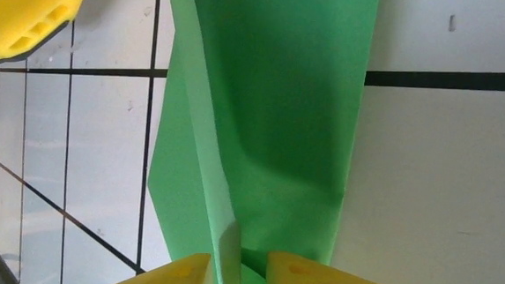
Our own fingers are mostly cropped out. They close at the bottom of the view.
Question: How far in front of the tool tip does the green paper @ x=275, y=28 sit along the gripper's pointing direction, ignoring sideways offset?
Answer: Along where the gripper points, the separation between its tips and the green paper @ x=275, y=28 is 4.5 cm.

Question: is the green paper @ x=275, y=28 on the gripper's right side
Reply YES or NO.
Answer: YES

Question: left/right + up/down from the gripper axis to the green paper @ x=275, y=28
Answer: The sideways and vertical offset from the gripper's axis to the green paper @ x=275, y=28 is 1.2 cm to the right and 5.6 cm up.

